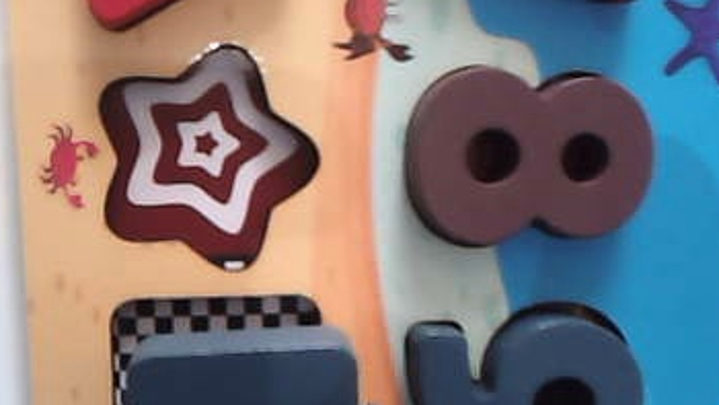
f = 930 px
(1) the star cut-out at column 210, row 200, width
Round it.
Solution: 3 centimetres wide.
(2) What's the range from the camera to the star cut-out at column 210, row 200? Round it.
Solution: Around 16 centimetres.
